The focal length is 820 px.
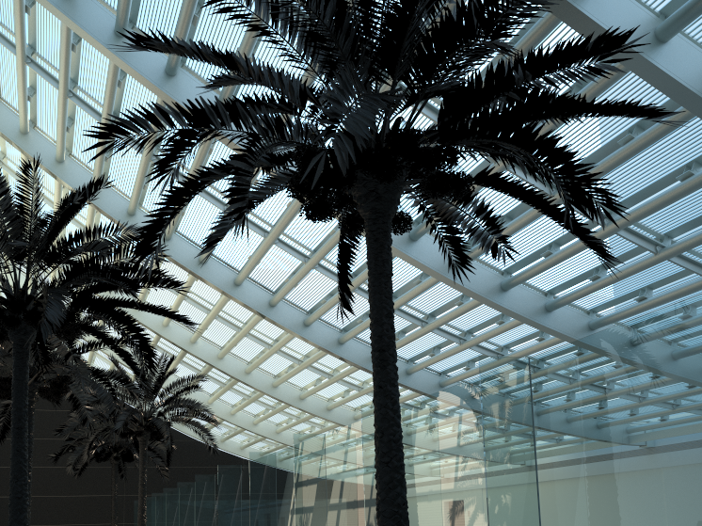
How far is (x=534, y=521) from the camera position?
6.89 metres

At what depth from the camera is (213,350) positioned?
82.2 ft

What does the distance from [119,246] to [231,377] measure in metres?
13.8

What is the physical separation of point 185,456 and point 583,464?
104ft

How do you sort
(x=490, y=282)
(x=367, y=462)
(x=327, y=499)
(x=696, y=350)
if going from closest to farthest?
(x=696, y=350), (x=367, y=462), (x=327, y=499), (x=490, y=282)

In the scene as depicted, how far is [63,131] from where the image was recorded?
57.9 feet

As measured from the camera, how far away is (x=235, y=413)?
30.5 m

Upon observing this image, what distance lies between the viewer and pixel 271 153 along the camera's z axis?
8405 millimetres

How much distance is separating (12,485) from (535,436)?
7.74 metres

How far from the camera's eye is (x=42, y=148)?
18.9 metres

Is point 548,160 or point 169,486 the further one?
point 169,486

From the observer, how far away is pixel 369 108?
6342mm

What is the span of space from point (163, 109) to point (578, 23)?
4.37m

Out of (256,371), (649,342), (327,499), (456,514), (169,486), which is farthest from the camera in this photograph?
(169,486)

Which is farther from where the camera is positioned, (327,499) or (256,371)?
(256,371)

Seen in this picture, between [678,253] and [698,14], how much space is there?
4374 mm

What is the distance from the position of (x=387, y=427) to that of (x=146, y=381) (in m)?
7.36

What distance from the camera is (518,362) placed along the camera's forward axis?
7.32 metres

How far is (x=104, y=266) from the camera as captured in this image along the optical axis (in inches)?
474

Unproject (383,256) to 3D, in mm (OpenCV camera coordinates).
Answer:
(301, -53, 7764)

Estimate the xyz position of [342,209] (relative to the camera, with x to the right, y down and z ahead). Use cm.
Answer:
(-9, -53, 851)

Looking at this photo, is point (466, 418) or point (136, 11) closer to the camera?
point (466, 418)

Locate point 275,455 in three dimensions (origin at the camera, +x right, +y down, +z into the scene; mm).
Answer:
(-1406, 3553, 14869)
